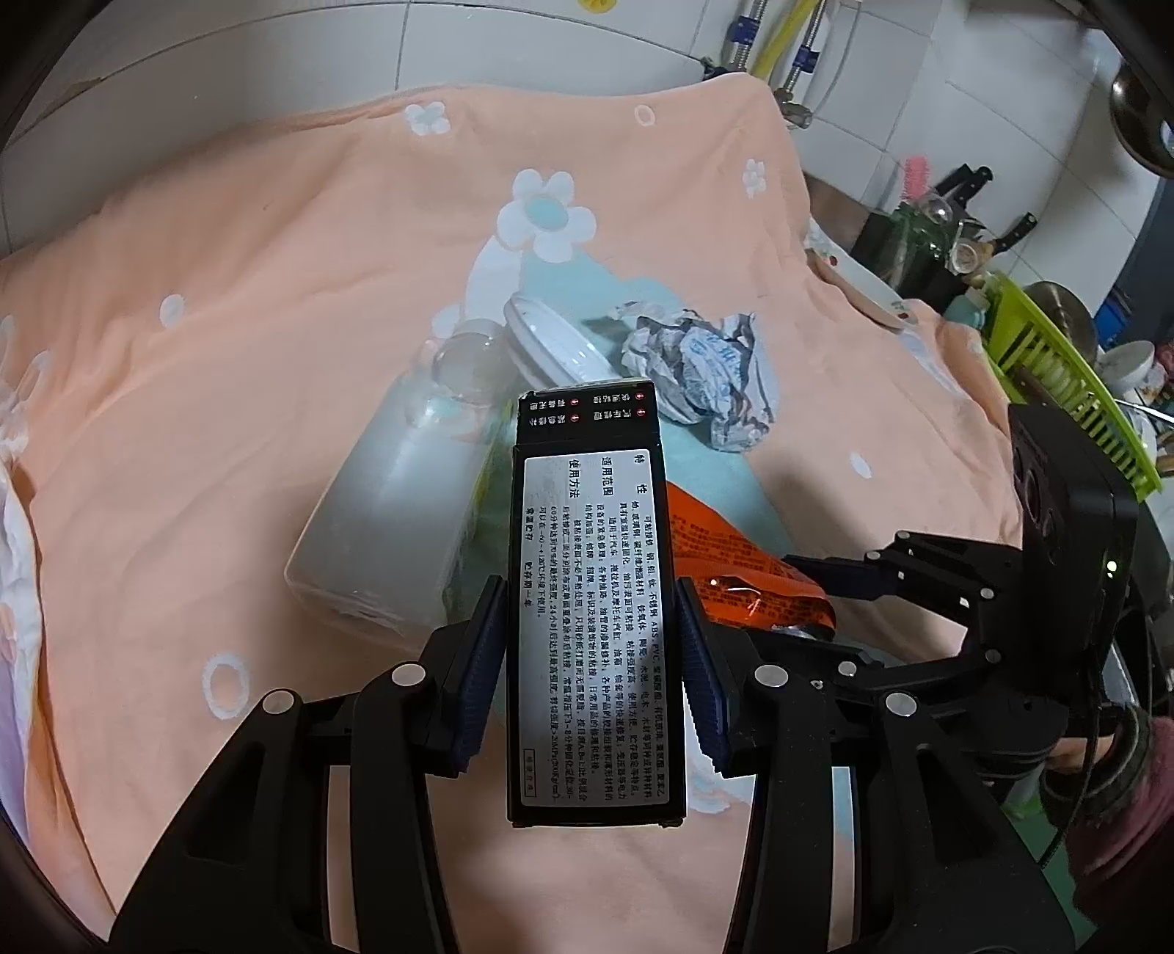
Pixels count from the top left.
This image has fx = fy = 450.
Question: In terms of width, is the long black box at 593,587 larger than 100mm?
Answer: nope

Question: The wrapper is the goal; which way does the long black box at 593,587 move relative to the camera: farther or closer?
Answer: farther

